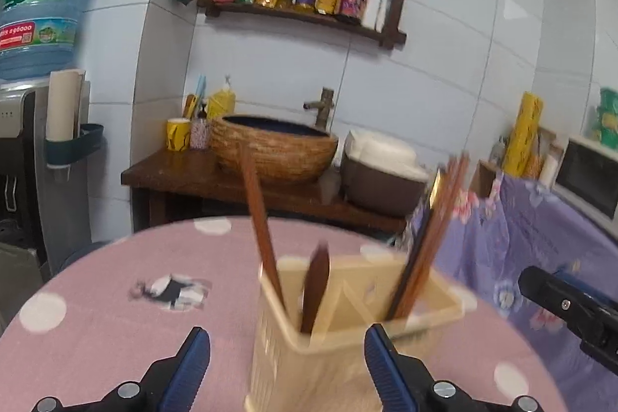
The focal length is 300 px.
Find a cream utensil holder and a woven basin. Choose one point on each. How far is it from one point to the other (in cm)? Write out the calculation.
Cream utensil holder: pixel (312, 390), depth ≈ 17.6 cm
Woven basin: pixel (287, 150), depth ≈ 73.1 cm
Offset in the image plane ≈ 33.8 cm
Depth offset = 73.1 − 17.6 = 55.5 cm
Total distance = √(offset in the image plane² + depth offset²) = √(33.8² + 55.5²) = 65.0 cm
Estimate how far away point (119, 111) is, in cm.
68.7
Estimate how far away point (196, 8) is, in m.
0.822
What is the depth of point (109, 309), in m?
0.321
